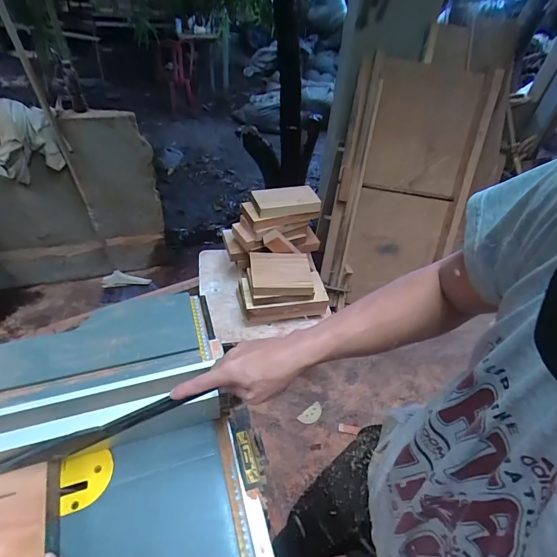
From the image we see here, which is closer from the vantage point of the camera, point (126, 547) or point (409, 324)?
point (409, 324)

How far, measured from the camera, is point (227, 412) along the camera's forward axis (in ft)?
2.036

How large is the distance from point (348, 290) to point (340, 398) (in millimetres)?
567

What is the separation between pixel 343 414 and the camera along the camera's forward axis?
1628mm

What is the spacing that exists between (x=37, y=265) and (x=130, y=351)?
1.646 metres

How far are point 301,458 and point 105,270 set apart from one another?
1480 millimetres

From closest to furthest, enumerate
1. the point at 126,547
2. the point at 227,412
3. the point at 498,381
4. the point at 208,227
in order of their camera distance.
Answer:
the point at 498,381 → the point at 126,547 → the point at 227,412 → the point at 208,227

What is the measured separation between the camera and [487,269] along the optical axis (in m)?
0.336

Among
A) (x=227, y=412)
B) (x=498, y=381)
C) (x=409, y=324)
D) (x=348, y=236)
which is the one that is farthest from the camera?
(x=348, y=236)

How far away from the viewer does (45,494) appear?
0.472 meters

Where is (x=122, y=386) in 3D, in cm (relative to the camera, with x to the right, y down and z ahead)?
(-25.1, 17.3, 57.7)

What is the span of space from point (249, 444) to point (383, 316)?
0.320 meters

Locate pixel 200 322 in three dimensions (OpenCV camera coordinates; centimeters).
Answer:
(-16.6, 9.3, 76.3)

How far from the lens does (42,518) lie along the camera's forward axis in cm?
45.7

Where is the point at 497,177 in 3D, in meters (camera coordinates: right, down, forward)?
(1.385, -0.636, 2.243)

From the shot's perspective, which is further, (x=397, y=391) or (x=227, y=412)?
(x=397, y=391)

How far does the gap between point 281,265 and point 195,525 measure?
0.895 meters

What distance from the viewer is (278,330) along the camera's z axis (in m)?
1.370

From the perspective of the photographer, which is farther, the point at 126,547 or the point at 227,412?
the point at 227,412

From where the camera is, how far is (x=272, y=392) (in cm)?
43.2

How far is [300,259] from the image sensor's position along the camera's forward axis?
1.350 meters

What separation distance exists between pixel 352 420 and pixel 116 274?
1411 mm

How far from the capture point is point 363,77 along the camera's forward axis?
165.2 cm
